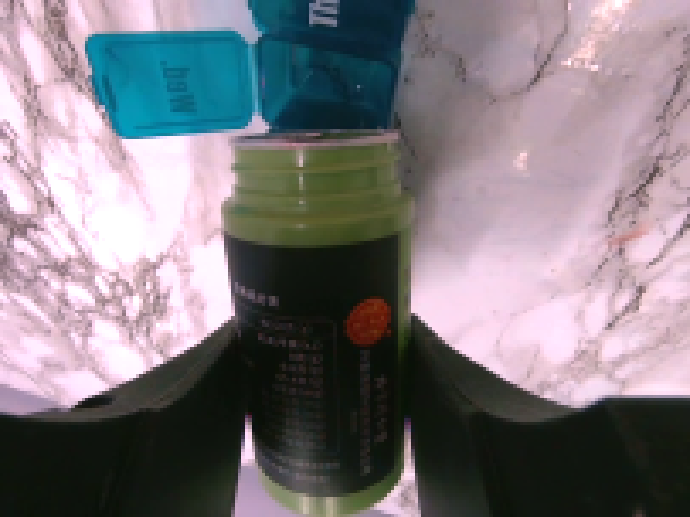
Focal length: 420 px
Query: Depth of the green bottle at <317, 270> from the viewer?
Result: 0.093 metres
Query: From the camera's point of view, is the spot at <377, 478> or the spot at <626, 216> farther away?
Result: the spot at <626, 216>
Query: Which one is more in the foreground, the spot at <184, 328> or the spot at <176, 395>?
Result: the spot at <176, 395>
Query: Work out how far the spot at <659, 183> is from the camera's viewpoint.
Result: 0.133 metres
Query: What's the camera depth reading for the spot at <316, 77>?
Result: 0.113 metres
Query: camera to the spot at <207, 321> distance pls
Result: 0.273 metres
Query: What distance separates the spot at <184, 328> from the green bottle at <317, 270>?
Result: 0.227 metres
